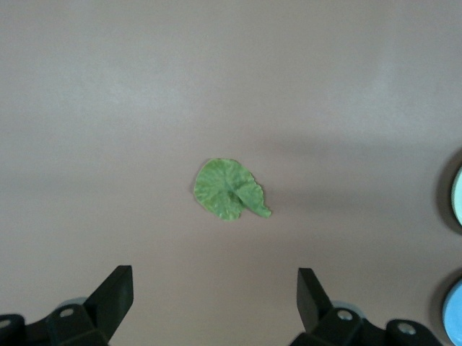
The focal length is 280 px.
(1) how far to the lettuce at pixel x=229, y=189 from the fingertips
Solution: around 34.6 cm
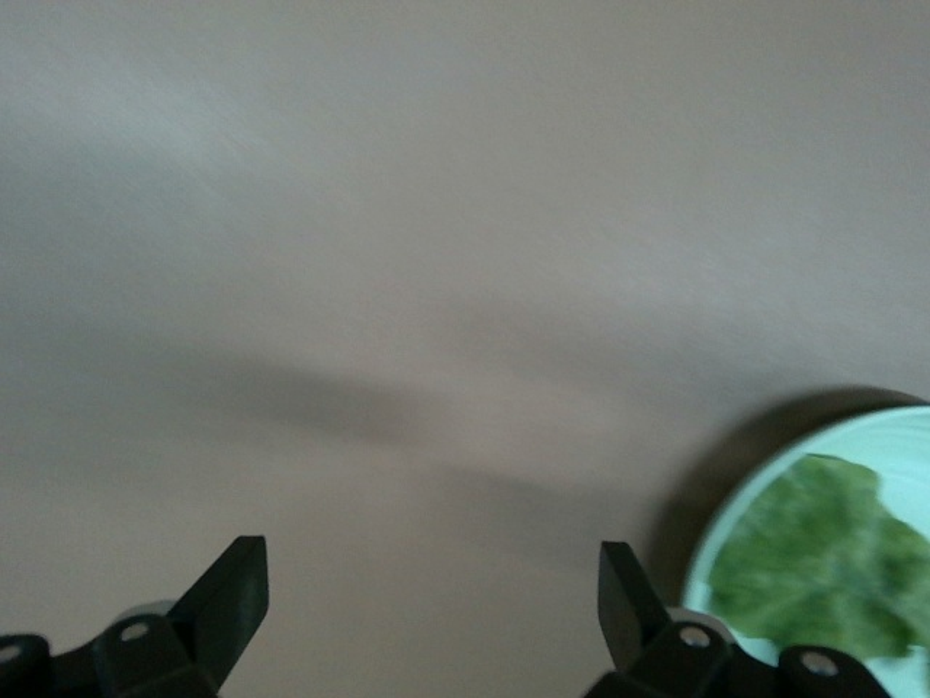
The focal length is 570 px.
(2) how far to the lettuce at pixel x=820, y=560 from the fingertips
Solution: around 19.3 cm
